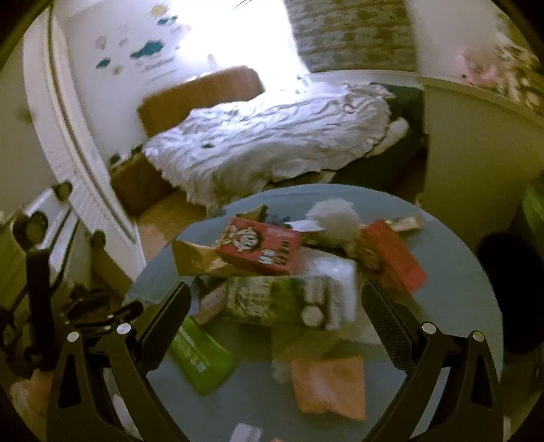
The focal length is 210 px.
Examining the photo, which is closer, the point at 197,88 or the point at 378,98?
the point at 378,98

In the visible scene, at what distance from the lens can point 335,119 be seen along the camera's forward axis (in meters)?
1.087

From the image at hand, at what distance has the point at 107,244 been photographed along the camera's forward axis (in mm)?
793

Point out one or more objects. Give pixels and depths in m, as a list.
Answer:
- white crumpled wad [335,214]: 0.256 m
- red box [260,250]: 0.225 m
- green-and-white printed carton [282,301]: 0.181 m

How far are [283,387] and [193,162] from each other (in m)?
1.172

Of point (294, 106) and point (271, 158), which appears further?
point (294, 106)

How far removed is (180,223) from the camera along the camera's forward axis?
4.910 feet

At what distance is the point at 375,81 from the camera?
1.330 meters

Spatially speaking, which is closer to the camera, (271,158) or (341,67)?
(271,158)

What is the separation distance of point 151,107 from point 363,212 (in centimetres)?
236.5

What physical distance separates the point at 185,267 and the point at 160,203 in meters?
1.891

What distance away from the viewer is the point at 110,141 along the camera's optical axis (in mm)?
1623

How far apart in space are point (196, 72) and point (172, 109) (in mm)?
592

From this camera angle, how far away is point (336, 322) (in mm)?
160

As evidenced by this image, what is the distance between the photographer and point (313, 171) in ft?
2.020

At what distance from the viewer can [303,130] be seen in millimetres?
1039

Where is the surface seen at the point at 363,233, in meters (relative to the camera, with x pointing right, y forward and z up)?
(0.097, 0.215, -0.008)

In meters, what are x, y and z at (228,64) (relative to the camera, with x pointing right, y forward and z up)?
(-0.582, 2.087, 2.084)
